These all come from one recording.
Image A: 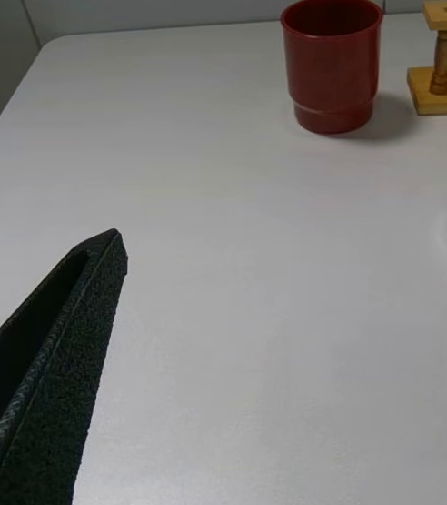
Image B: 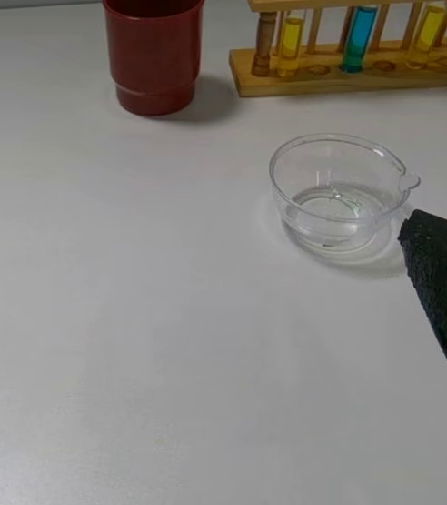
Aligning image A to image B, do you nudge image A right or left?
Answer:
left
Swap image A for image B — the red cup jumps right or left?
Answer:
left
